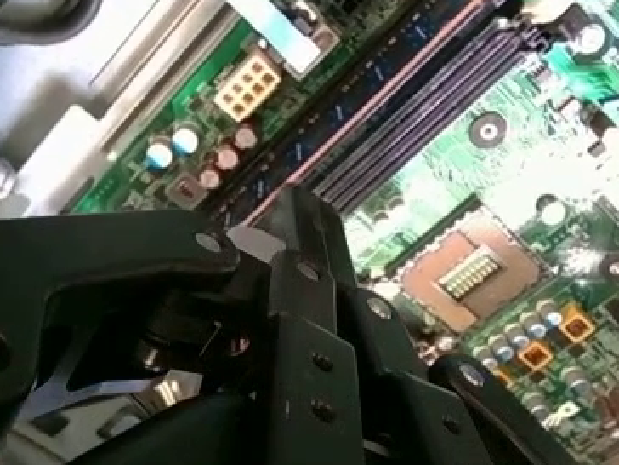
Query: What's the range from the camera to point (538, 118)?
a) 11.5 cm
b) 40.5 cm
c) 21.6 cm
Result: c) 21.6 cm
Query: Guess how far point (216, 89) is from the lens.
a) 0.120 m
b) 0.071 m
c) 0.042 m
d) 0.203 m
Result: d) 0.203 m
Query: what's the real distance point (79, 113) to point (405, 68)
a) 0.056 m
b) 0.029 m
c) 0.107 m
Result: c) 0.107 m
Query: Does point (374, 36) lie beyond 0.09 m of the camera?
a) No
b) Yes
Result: b) Yes
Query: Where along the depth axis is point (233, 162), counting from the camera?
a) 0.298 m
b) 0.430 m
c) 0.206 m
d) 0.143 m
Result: c) 0.206 m
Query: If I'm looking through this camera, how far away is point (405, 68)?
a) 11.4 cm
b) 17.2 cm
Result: b) 17.2 cm
